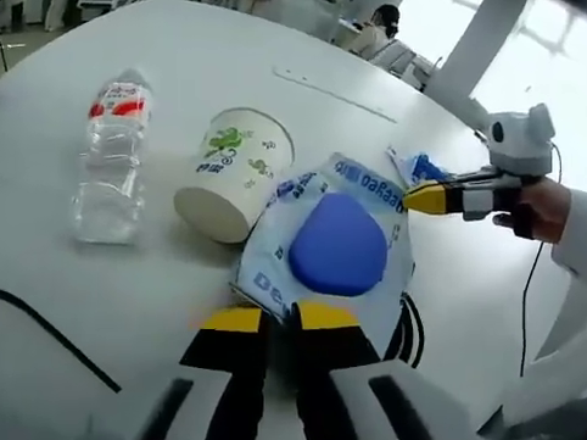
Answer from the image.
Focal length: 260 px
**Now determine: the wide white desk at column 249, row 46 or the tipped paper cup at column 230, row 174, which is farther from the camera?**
The wide white desk.

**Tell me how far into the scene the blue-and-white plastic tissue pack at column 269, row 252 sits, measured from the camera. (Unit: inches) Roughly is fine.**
6 in.

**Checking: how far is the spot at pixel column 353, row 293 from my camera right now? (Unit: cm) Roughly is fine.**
16 cm.

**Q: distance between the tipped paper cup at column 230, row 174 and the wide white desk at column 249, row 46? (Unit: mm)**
465 mm.

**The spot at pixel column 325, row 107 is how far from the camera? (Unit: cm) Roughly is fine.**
39 cm.

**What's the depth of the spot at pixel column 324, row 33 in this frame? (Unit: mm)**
1293 mm.

